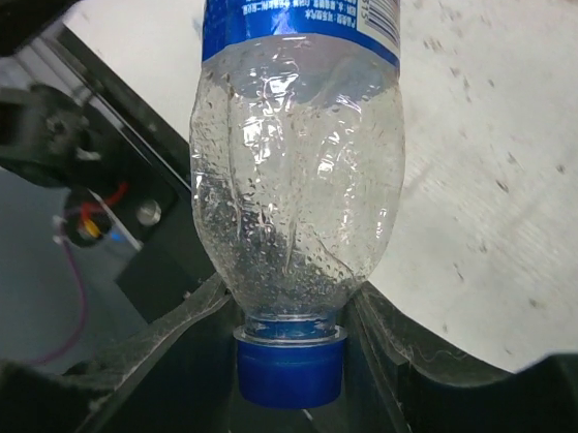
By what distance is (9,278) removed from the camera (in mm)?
581

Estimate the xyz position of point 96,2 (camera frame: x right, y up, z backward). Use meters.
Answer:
(-0.260, 0.290, -0.614)

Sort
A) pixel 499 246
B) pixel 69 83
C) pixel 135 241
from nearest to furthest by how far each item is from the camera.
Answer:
1. pixel 499 246
2. pixel 135 241
3. pixel 69 83

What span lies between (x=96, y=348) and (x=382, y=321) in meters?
0.49

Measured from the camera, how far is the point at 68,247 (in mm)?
548

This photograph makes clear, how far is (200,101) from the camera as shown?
0.11 metres

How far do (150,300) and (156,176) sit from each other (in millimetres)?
138

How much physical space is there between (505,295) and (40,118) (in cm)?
42.8

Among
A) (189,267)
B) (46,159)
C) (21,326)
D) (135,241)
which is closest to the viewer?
(46,159)

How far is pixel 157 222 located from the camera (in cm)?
49.5

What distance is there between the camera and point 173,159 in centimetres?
51.4

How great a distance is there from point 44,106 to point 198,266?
0.675 feet

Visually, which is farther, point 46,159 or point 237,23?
point 46,159

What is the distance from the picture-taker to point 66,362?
0.52 meters

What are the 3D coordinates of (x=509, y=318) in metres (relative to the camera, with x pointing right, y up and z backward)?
(0.173, -0.080, -0.345)

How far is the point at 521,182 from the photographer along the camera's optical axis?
35.9 cm

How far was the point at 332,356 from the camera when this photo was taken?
0.361 feet

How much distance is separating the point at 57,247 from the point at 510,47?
53.9 centimetres

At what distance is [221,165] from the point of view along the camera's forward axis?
0.350ft

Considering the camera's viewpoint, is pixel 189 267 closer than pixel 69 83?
Yes

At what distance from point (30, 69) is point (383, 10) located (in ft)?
2.20

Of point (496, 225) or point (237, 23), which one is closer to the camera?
point (237, 23)

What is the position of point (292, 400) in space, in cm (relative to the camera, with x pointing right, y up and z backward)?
(0.1, -4.4, -10.5)
